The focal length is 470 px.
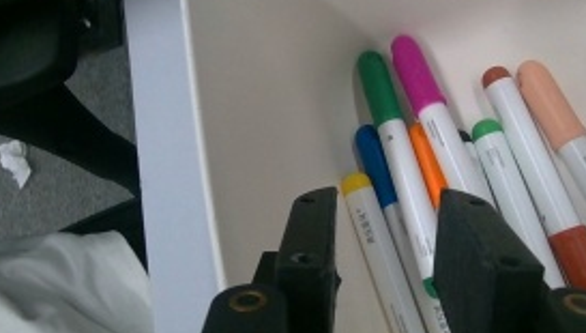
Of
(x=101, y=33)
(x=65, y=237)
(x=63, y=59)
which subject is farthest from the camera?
(x=101, y=33)

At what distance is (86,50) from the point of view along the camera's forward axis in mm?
1321

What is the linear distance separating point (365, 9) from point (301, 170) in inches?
3.77

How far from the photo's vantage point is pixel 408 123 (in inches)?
9.60

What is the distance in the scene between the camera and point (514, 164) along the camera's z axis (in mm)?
217

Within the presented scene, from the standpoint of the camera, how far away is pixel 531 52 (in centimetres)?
23.0

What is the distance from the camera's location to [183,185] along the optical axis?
0.985 feet

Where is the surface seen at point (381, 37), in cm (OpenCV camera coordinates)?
(4.7, -6.8, 24.8)

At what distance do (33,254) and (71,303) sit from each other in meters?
0.066

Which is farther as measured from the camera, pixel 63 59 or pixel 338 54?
pixel 63 59

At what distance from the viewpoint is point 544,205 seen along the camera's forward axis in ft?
0.672

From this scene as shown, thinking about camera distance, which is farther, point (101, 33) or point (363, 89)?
point (101, 33)

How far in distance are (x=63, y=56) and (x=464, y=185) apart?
0.892ft

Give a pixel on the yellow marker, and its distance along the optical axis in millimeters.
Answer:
[398, 325], 210 millimeters

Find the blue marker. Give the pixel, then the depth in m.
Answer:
(391, 224), 0.225 m

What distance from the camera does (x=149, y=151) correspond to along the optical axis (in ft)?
1.036

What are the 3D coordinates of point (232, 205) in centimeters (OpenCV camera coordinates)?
(-1.6, 1.0, 12.6)

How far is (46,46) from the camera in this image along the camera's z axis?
32.9 cm

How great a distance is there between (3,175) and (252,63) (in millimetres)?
1366
